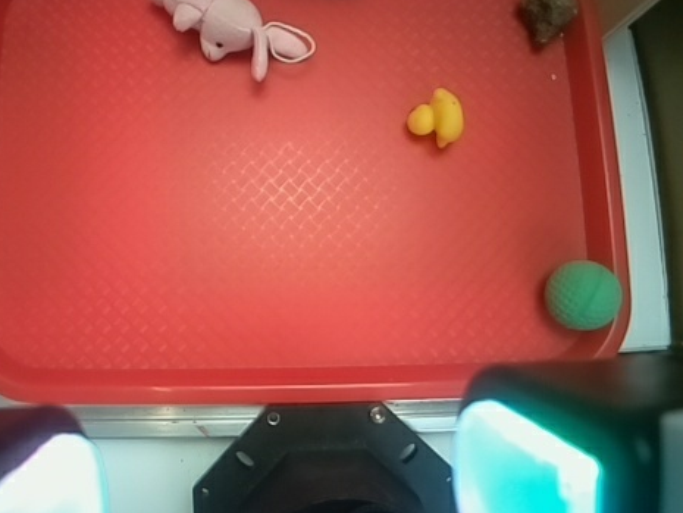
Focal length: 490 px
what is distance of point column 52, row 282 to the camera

Around 27.9 centimetres

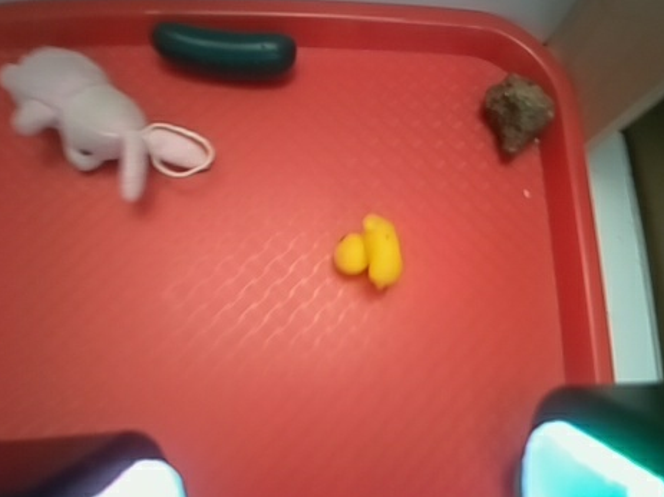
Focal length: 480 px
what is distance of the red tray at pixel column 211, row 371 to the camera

Around 21.5 centimetres

